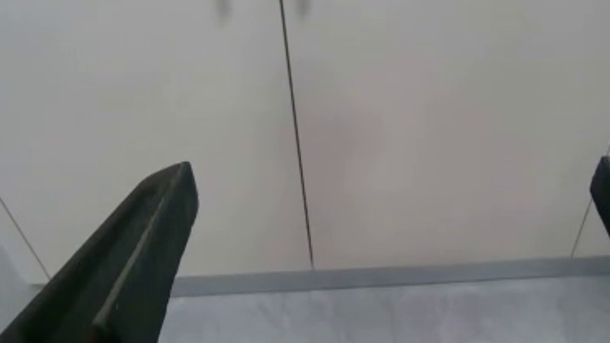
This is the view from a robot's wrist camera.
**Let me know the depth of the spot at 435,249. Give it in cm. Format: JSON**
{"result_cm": 80.6}

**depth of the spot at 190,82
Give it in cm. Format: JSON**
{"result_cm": 62.5}

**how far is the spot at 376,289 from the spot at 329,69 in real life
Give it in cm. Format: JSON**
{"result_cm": 46.3}

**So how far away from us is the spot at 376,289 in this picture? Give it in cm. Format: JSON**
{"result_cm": 92.3}

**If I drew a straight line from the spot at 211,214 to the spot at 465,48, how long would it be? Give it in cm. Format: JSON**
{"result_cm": 40.8}

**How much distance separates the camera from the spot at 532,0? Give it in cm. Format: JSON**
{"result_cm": 55.3}

